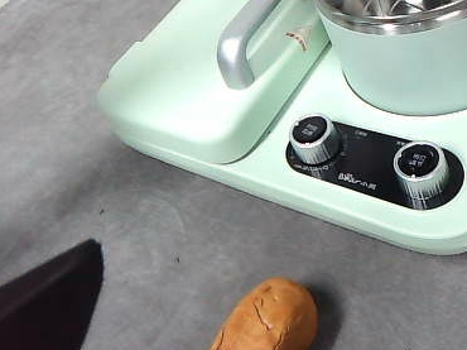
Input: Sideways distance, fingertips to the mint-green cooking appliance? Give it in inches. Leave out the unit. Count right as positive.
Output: -1.0
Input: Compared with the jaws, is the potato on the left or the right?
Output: left
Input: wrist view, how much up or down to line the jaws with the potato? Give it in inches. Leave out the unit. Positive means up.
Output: -7.2
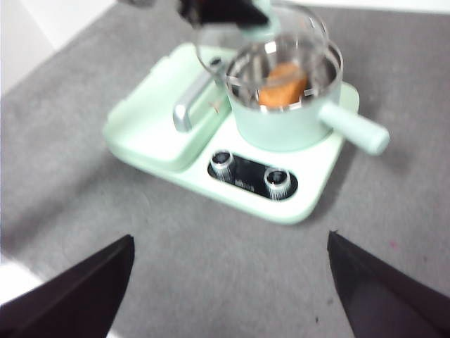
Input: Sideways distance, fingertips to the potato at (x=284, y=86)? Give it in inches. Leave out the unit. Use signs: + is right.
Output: 2.7
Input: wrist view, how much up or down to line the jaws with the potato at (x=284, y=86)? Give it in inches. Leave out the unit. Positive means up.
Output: 0.8
